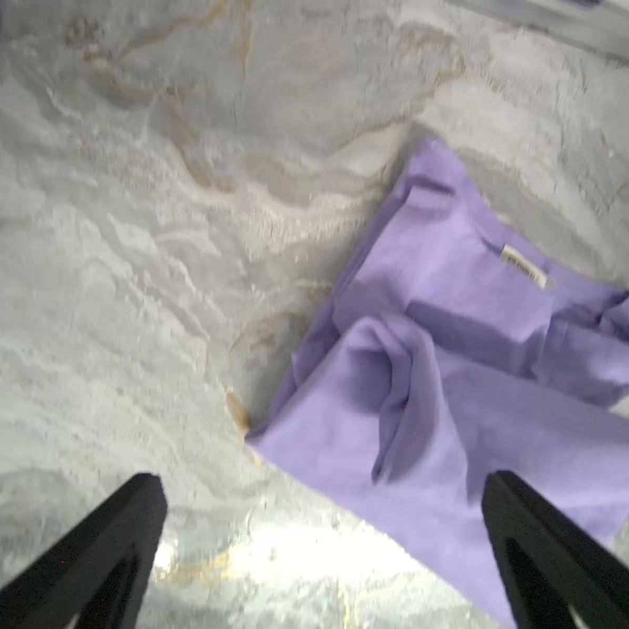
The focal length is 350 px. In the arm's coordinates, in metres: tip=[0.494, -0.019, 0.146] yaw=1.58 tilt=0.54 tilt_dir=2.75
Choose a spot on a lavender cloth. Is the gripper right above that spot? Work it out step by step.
Lavender cloth: pixel (459, 372)
Spot straight below the gripper: (278, 386)
Gap right in the picture: about 0.103 m
Gap up in the picture: about 0.011 m
Picture right, in the arm's axes = (cos(yaw), sin(yaw)) = (cos(1.58), sin(1.58)) = (-0.009, 1.000)
Picture up, in the arm's axes = (-sin(yaw), cos(yaw)) = (-1.000, -0.009)
Move = gap right * picture right + gap up * picture up = 0.103 * (-0.009, 1.000) + 0.011 * (-1.000, -0.009) = (-0.012, 0.103) m
Target = tip + move = (0.494, -0.019) + (-0.012, 0.103) = (0.482, 0.084) m
Distance to move = sqrt((-0.012)^2 + 0.103^2) = 0.104 m
Lined up (within 0.02 m)? 0.104 >= 0.02, so no
